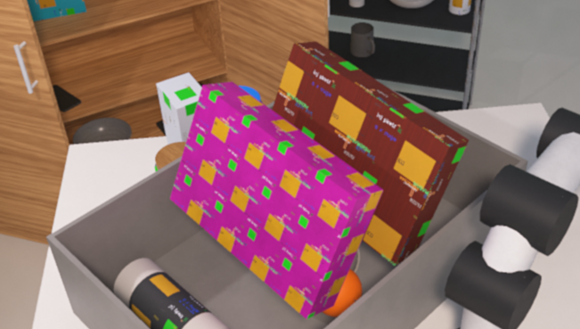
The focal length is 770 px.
**Question:** Not the pixel distance, the real one: how far is point 238,24 from the box at 372,142?
**Answer:** about 132.3 cm

**Question:** Roughly how far is point 380,234 from point 236,322 in the actual scene?
**Answer:** about 26.4 cm

**Question:** By how much does the camera's distance to point 238,24 exceed its distance to point 380,234?
**Answer:** about 121.4 cm

**Question:** the depth at point 282,304?
**Answer:** about 119.8 cm

**Question:** What's the depth of point 562,260 in this frame?
**Answer:** about 124.0 cm

**Question:** what is distance between point 159,308 and point 282,304
**Answer:** about 19.5 cm

**Question:** distance from camera to point 420,209?
**Answer:** about 104.8 cm

